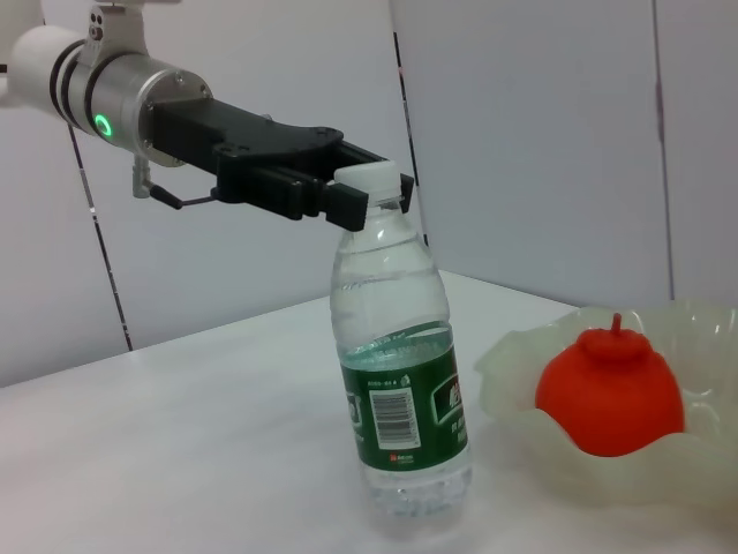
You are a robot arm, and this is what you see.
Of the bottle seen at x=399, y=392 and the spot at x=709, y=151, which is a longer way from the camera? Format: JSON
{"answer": "spot at x=709, y=151"}

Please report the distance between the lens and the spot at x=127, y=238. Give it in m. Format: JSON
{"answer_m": 0.864}

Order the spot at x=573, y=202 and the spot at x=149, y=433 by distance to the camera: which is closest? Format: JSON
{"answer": "spot at x=149, y=433"}

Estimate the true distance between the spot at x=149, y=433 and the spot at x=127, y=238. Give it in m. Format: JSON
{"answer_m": 0.335}

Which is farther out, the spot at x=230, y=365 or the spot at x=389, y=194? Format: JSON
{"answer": "spot at x=230, y=365"}

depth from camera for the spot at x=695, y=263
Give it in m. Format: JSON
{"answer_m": 0.584}

